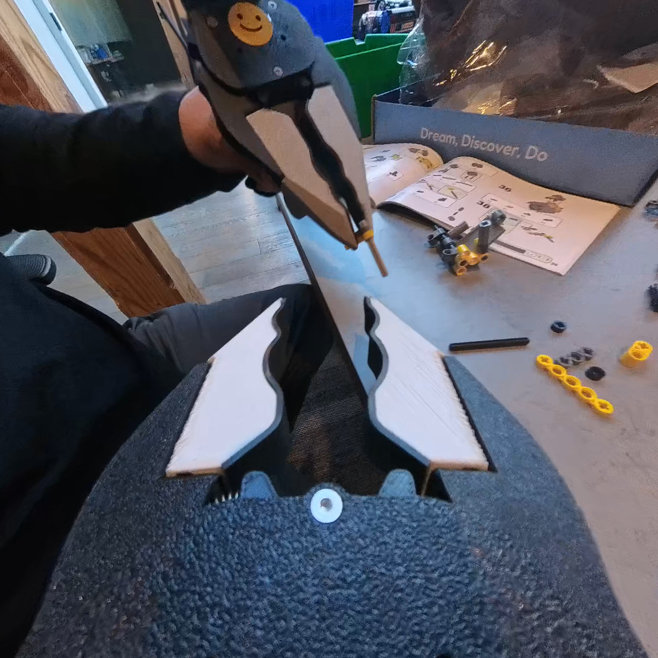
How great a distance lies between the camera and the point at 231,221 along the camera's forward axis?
5.913ft

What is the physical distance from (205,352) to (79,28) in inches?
247.45

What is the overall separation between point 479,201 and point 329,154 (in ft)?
0.57

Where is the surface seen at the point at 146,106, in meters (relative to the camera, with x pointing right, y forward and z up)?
(-0.157, 0.237, 0.191)

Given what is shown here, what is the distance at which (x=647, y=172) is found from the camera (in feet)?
0.76

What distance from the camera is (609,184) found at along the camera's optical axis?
0.25 meters

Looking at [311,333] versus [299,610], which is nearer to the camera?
[299,610]

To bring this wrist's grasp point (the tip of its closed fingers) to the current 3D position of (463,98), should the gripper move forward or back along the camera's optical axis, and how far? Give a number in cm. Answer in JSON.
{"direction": "forward", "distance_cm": 18.2}

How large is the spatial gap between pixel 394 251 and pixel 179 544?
0.24 meters

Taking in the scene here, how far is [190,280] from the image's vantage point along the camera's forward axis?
3.438 ft

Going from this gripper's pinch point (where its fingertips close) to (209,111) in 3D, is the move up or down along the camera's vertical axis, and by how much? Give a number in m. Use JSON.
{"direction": "up", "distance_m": 0.149}

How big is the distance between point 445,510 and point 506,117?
1.226 feet

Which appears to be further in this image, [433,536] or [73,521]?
[73,521]

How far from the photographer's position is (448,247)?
0.23m

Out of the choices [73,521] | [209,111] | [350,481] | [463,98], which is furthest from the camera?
[350,481]

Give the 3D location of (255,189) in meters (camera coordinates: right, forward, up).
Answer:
(-0.072, 0.270, 0.136)

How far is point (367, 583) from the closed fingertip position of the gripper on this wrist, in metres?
0.12

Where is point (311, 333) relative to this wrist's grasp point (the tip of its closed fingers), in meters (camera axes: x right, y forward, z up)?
(-0.026, 0.270, -0.021)

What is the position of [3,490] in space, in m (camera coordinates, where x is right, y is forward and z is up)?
(-0.155, 0.131, -0.077)

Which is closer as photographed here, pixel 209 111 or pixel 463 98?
pixel 209 111

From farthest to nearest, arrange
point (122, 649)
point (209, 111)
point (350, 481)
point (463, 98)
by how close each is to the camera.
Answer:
point (350, 481) > point (463, 98) > point (209, 111) > point (122, 649)

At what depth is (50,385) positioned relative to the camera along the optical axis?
16.7cm

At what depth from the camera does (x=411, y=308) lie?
0.665 feet

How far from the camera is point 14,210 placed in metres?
0.25

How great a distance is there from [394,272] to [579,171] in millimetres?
212

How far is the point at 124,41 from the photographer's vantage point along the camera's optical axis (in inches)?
170.04

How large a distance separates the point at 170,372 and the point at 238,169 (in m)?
0.21
